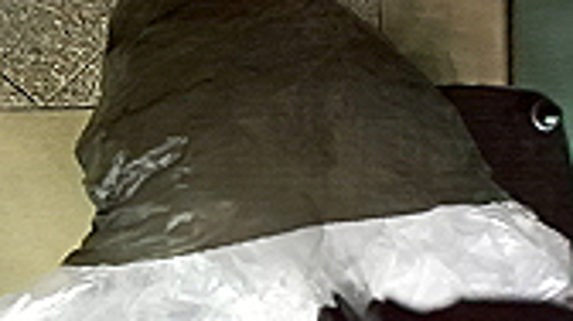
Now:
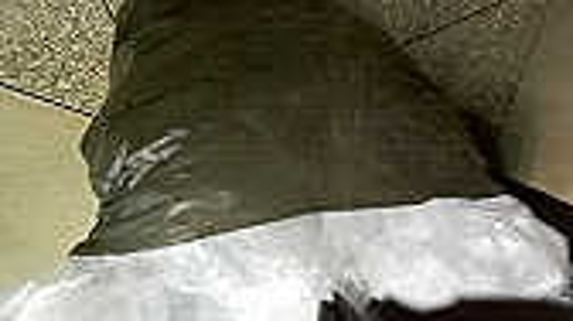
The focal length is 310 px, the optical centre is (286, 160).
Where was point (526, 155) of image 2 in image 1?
[441, 66]
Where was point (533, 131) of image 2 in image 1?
[437, 42]
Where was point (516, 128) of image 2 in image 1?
[421, 45]
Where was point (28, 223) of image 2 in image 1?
out of view
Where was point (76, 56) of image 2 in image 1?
out of view
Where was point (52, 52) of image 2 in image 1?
out of view
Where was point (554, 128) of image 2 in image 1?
[454, 31]
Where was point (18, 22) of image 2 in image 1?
out of view
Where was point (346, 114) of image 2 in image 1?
moved
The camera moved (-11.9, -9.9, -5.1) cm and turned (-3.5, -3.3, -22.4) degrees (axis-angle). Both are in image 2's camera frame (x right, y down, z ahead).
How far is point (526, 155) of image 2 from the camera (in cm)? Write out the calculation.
Same point in image 1: (441, 66)
Lens distortion: small
Without the rotation = (441, 66) rotated by (3.5, 3.3, 22.4) degrees = (496, 115)
Parallax in y = 115 - 155 = -40 px
Pixels from centre = 115 - 160 = -45 px
Depth = (focal length * move down - pixels from centre * move ahead) / parallax = (310 * (-9.9) - (-45) * (-5.1)) / (-40) = (-3069 - 229.5) / (-40) = -3298.5 / (-40) = 82.5 cm
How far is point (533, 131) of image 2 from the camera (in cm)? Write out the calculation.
Same point in image 1: (437, 42)
Lens distortion: small
Without the rotation = (437, 42) rotated by (3.5, 3.3, 22.4) degrees = (502, 90)
Parallax in y = 90 - 131 = -41 px
Pixels from centre = 90 - 160 = -70 px
Depth = (focal length * move down - pixels from centre * move ahead) / parallax = (310 * (-9.9) - (-70) * (-5.1)) / (-41) = (-3069 - 357) / (-41) = -3426 / (-41) = 83.6 cm
